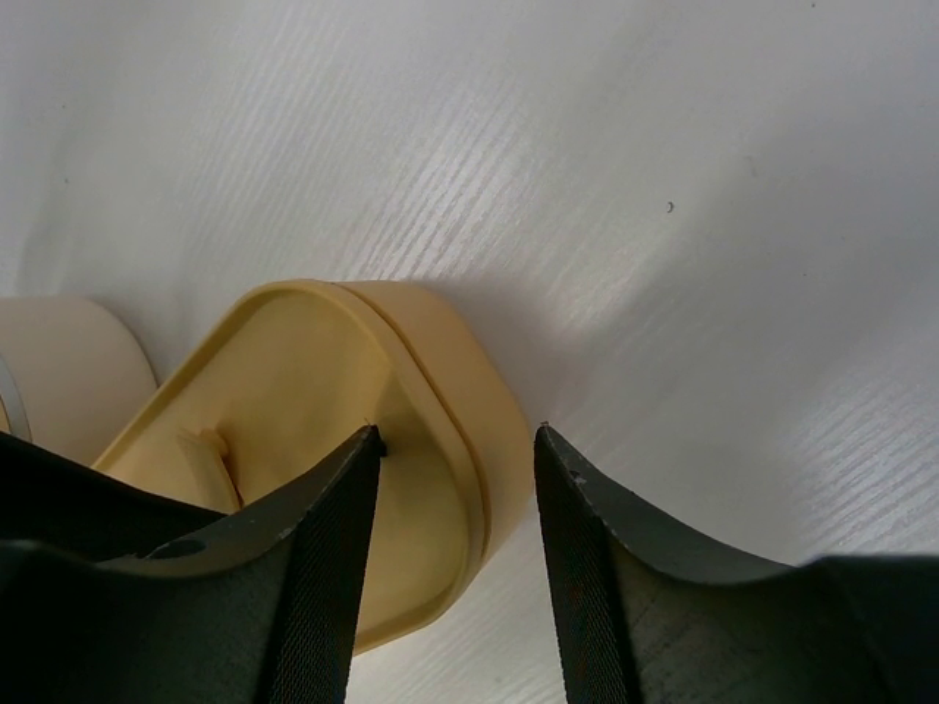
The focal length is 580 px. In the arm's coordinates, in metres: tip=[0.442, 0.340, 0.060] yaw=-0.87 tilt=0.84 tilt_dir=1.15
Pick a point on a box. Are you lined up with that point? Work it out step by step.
Box: at (440, 352)
Where the gripper would land if lowered vertically: (455, 434)
Offset right in the picture ≈ -0.006 m
Offset up in the picture ≈ 0.021 m
Picture right, in the arm's axes = (cos(yaw), sin(yaw)) = (cos(-0.87), sin(-0.87)) = (0.645, -0.764)
Picture up, in the arm's axes = (-sin(yaw), cos(yaw)) = (0.764, 0.645)
Move = offset right * picture right + offset up * picture up = -0.006 * (0.645, -0.764) + 0.021 * (0.764, 0.645) = (0.012, 0.018) m
Goal = tip + move = (0.442, 0.340) + (0.012, 0.018) = (0.454, 0.358) m
Length of the move = sqrt(0.012^2 + 0.018^2) = 0.022 m
Lined up (within 0.02 m)? 0.022 >= 0.02, so no
